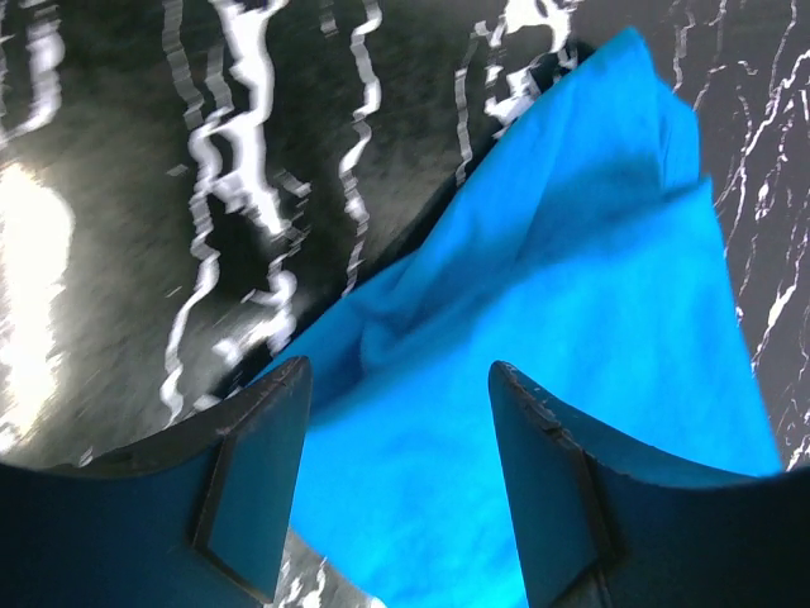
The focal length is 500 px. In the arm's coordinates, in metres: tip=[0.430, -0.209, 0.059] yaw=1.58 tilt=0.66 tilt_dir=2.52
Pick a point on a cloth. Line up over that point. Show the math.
Cloth: at (572, 266)
Spot straight below the gripper: (369, 339)
Offset right in the picture ~ 0.079 m
Offset up in the picture ~ 0.020 m
Picture right, in the arm's axes = (cos(yaw), sin(yaw)) = (cos(1.58), sin(1.58)) = (-0.009, 1.000)
Picture up, in the arm's axes = (-sin(yaw), cos(yaw)) = (-1.000, -0.009)
Move = offset right * picture right + offset up * picture up = 0.079 * (-0.009, 1.000) + 0.020 * (-1.000, -0.009) = (-0.021, 0.079) m
Goal = tip + move = (0.430, -0.209) + (-0.021, 0.079) = (0.409, -0.130) m
Distance to move = sqrt((-0.021)**2 + 0.079**2) = 0.082 m
Lined up before moving (within 0.02 m)? 0.082 >= 0.02, so no
